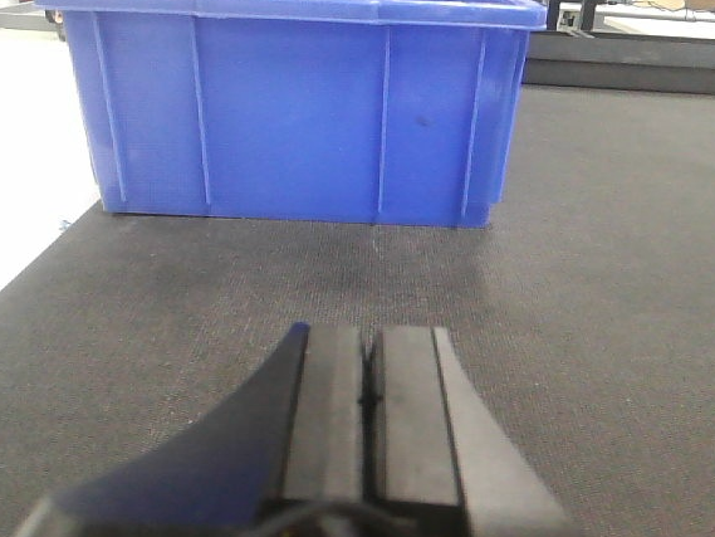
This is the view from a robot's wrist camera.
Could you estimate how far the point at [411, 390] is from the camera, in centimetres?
Maybe 9.4cm.
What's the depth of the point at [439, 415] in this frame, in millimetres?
I'd estimate 89mm.
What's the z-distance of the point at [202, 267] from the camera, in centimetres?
43.8cm, roughly.
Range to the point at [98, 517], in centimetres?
6.2cm or so.
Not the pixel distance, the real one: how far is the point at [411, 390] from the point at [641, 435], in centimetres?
Roughly 25.5cm.
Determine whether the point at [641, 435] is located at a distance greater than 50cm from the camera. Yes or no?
no
